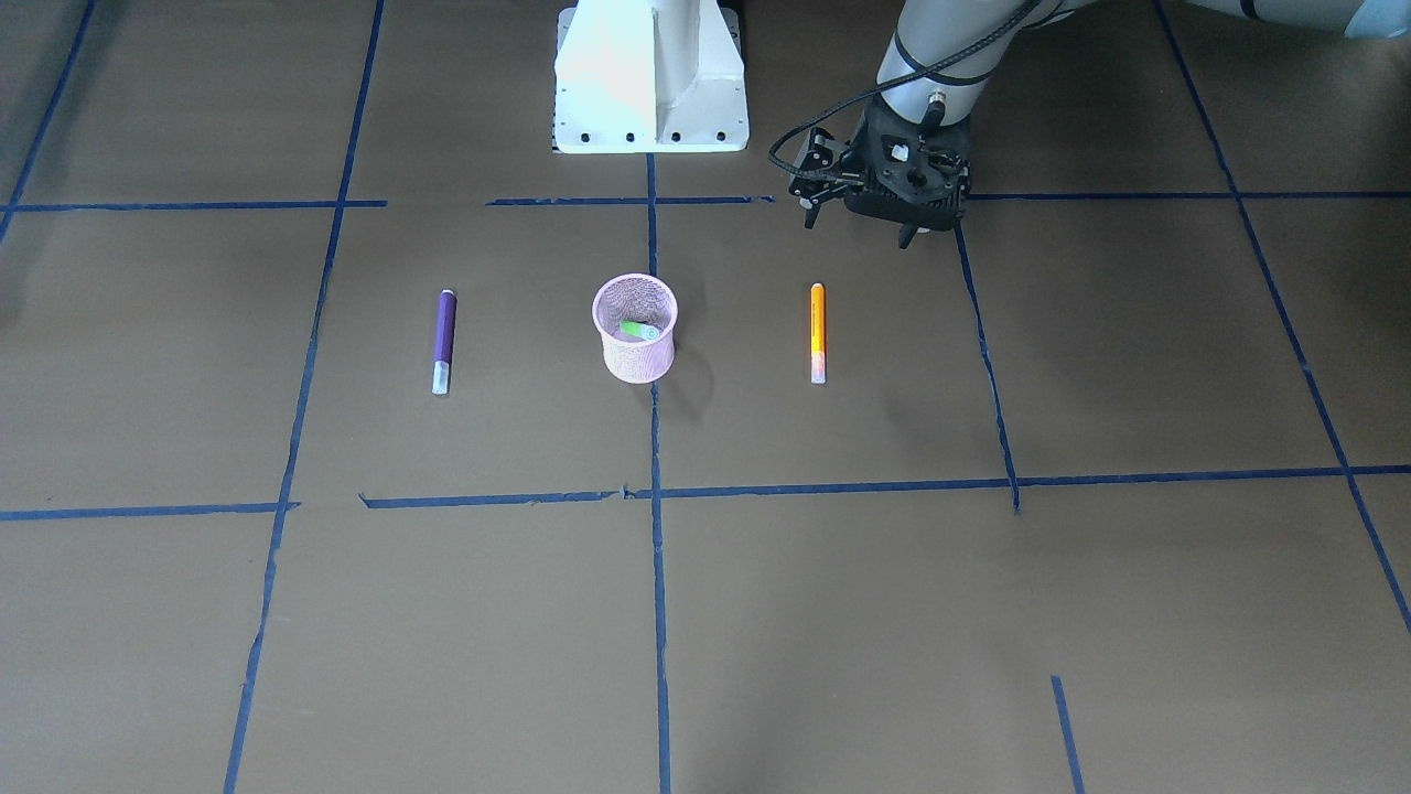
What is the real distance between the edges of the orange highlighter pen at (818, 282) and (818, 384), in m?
0.133
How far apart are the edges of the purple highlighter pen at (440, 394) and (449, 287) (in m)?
0.135
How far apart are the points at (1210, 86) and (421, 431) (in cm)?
120.8
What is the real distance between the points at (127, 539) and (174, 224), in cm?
40.5
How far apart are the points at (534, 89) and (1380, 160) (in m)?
1.203
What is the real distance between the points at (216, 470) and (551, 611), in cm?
39.8
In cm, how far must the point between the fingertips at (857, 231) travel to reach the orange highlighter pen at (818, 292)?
22.1
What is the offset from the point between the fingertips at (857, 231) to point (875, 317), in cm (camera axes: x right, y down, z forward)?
6.5, 5.7, 21.5
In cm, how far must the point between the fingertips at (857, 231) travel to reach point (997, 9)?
27.0
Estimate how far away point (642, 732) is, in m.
0.732
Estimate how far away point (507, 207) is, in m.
0.978
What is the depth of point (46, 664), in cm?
73.7
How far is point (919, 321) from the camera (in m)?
0.940
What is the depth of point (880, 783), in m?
0.727
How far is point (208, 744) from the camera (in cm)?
71.3
